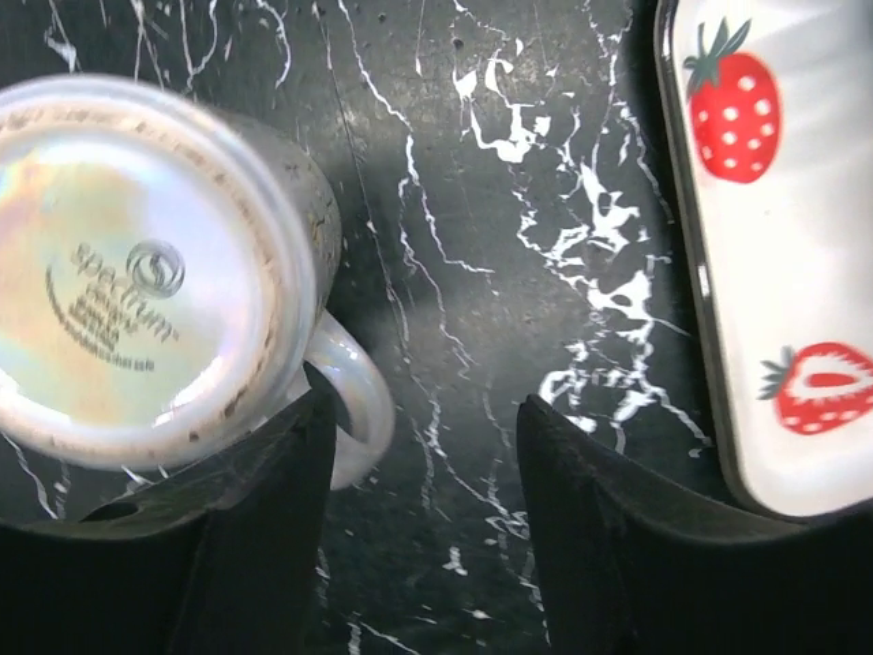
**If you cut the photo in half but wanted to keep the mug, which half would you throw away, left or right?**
Right.

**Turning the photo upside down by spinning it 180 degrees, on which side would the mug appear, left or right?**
Right.

